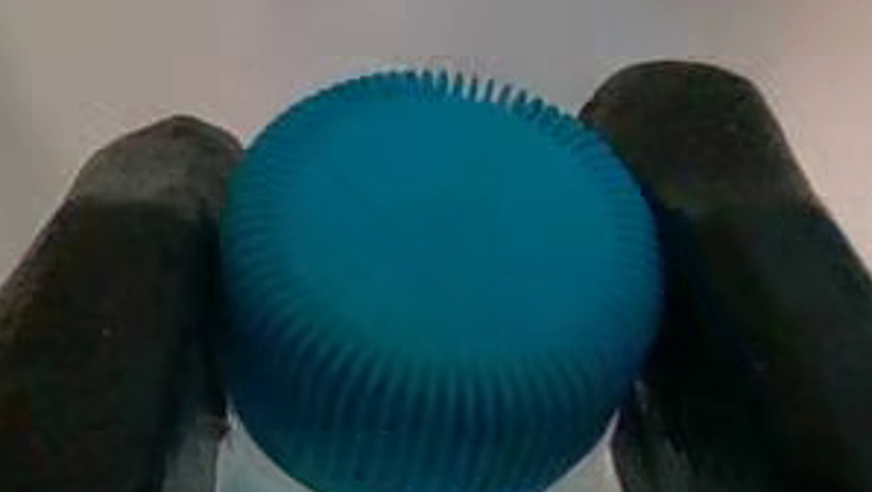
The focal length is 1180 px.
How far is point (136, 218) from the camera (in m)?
0.077
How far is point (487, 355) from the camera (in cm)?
7.2
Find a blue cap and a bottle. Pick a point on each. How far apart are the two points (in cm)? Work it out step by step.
Blue cap: at (440, 250), depth: about 7.6 cm
Bottle: at (387, 417), depth: about 7.2 cm
Gap in the image plane: about 1.0 cm
Depth gap = 7.6 - 7.2 = 0.4 cm
Distance = sqrt(gap in the image plane^2 + depth gap^2) = sqrt(1.0^2 + 0.4^2) = 1.1 cm
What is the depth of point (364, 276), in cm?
7.5
